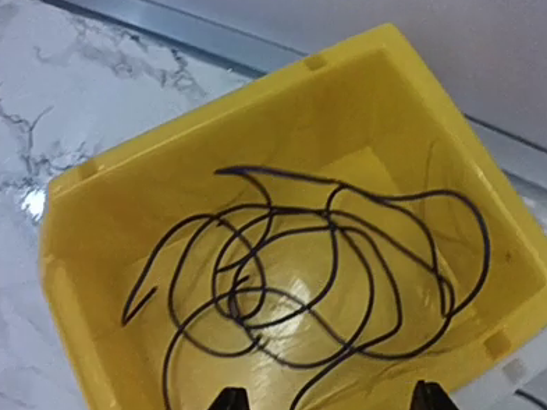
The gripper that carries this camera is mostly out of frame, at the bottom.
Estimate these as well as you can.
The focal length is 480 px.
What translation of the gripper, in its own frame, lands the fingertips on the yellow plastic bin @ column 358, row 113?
right 1.3 centimeters / up 2.0 centimeters / forward 12.8 centimeters

